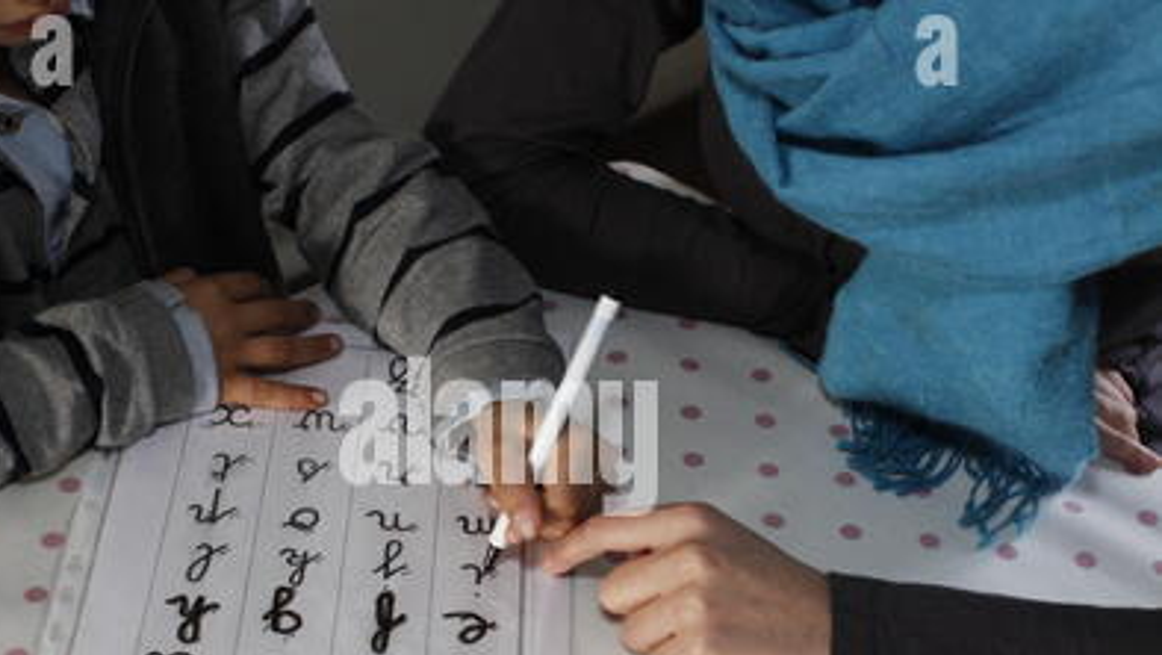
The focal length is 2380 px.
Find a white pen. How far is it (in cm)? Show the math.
Location: (558, 411)
Endpoints: (485, 570), (611, 299)
Apparent span = sqrt((611 - 485)**2 + (570 - 299)**2) = 299 px
Actual span ~ 13.1 cm
Distance = focal length * actual span / apparent span = 2380 * 13.1 / 299 = 104.3 cm
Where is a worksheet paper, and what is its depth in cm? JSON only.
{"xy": [305, 618], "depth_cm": 103.4}
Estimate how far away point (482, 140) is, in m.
1.249
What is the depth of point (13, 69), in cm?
115.8
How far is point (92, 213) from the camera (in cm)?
122.6
